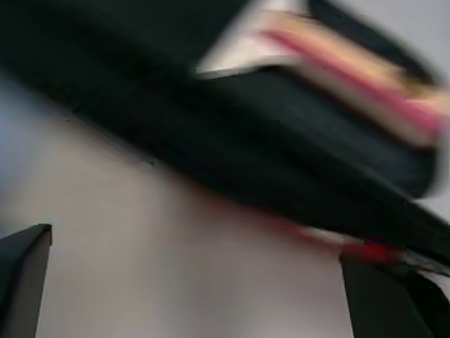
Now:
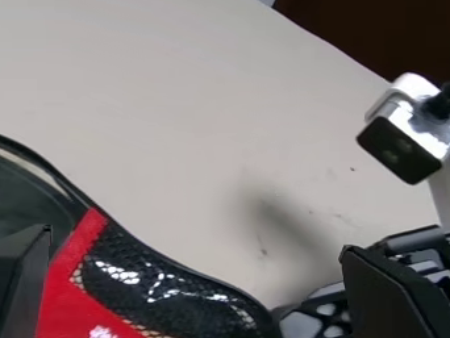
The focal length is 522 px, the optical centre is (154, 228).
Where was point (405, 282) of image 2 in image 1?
on the gripper
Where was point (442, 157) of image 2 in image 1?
out of view
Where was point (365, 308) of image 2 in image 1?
on the gripper
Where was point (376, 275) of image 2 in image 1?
on the gripper
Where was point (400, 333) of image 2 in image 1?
on the gripper
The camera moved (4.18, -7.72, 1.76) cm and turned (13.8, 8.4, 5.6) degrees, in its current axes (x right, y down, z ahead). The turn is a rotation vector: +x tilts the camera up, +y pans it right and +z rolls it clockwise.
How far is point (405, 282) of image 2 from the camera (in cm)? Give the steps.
Same point in image 1: it moves with the camera, so can't triangulate
Estimated depth ~ 10.2 cm
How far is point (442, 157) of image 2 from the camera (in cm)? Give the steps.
Same point in image 1: out of view, so can't triangulate
Estimated depth ~ 25.0 cm
